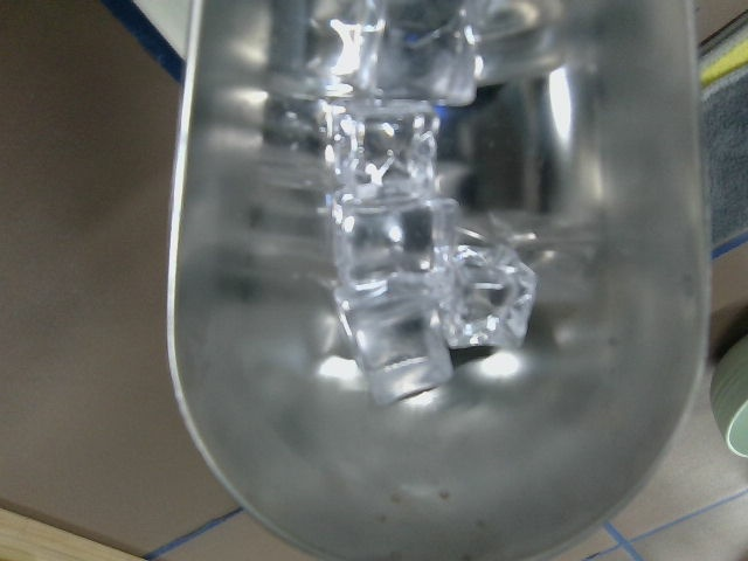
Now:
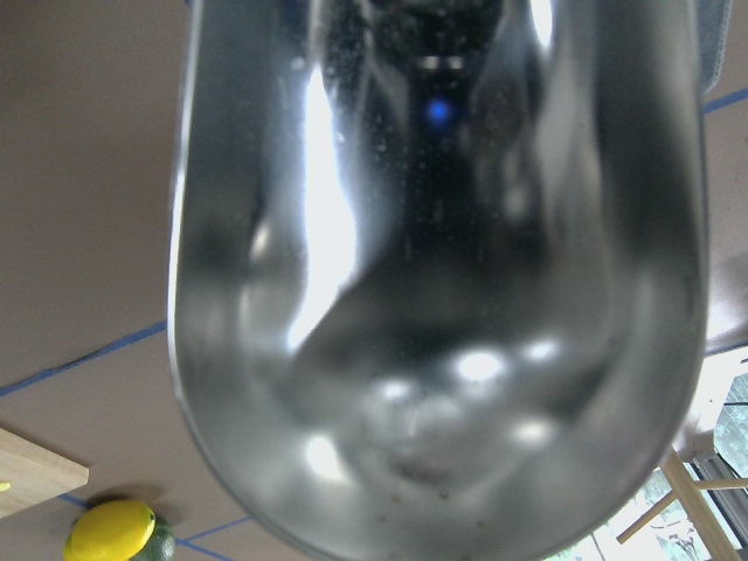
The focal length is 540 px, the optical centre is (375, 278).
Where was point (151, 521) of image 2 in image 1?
out of view
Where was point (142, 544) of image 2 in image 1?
out of view
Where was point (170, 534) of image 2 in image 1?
out of view
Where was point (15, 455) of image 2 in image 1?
out of view
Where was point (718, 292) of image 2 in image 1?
out of view
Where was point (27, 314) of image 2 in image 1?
[194, 475]
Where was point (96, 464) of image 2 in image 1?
out of view
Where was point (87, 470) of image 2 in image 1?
out of view
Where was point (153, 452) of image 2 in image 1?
out of view
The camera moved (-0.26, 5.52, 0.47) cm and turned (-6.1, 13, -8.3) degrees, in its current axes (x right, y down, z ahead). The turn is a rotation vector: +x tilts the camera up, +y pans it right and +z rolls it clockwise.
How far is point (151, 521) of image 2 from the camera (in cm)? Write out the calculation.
Same point in image 1: out of view, so can't triangulate
Depth by eye ≈ 60.5 cm
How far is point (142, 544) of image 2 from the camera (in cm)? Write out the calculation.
Same point in image 1: out of view, so can't triangulate
Depth by eye ≈ 59.6 cm
